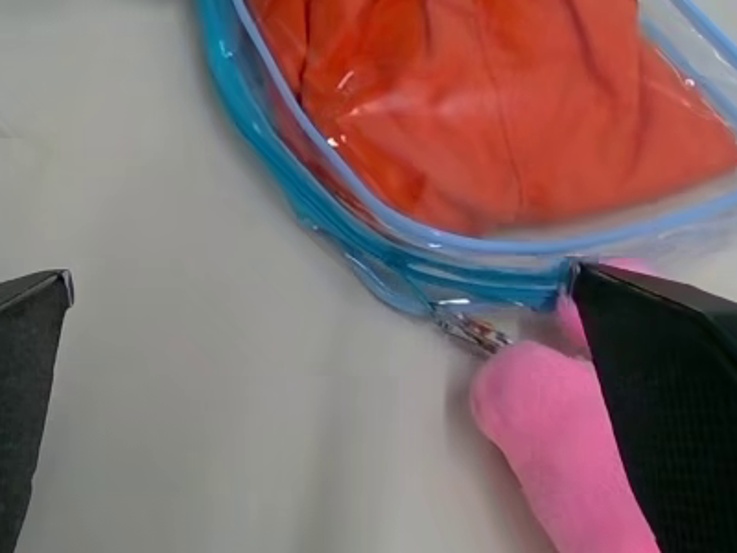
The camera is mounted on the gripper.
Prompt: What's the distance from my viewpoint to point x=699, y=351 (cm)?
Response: 7.6 cm

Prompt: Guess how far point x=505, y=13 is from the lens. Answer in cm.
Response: 28.3 cm

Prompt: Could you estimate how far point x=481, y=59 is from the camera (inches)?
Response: 10.7 in

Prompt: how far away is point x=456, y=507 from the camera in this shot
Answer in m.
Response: 0.211 m

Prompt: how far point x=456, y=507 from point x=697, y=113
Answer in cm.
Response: 17.6 cm

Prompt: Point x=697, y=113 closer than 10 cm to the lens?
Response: no

